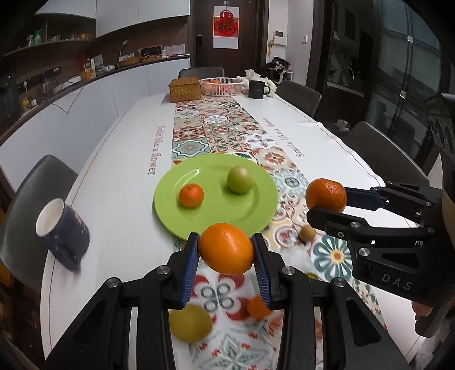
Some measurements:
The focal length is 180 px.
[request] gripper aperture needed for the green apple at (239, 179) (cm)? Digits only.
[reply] 4.7
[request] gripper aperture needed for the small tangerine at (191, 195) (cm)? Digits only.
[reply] 4.2
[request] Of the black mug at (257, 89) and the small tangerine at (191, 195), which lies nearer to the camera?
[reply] small tangerine
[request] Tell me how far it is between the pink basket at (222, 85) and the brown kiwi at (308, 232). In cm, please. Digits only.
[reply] 82.8
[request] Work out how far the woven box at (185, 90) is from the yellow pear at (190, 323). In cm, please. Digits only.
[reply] 89.0
